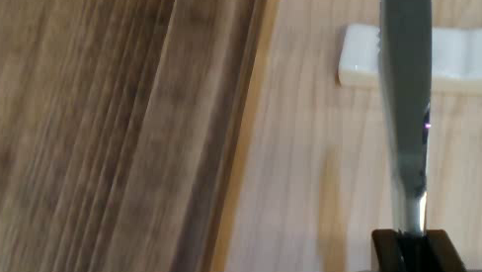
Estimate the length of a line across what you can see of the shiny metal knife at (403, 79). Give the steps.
Real size ≈ 1.3 cm
Edges: (381, 79), (430, 79)
Size in the image = 430 - 381 = 49 px
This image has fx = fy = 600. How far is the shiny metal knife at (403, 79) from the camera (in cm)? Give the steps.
Depth = focal length * real size / size in the image = 600 * 1.3 / 49 = 15.9 cm
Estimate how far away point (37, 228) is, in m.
0.31
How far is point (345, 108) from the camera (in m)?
0.43
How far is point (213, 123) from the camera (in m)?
0.32
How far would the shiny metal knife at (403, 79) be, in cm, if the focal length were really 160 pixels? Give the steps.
Depth = focal length * real size / size in the image = 160 * 1.3 / 49 = 4.2 cm
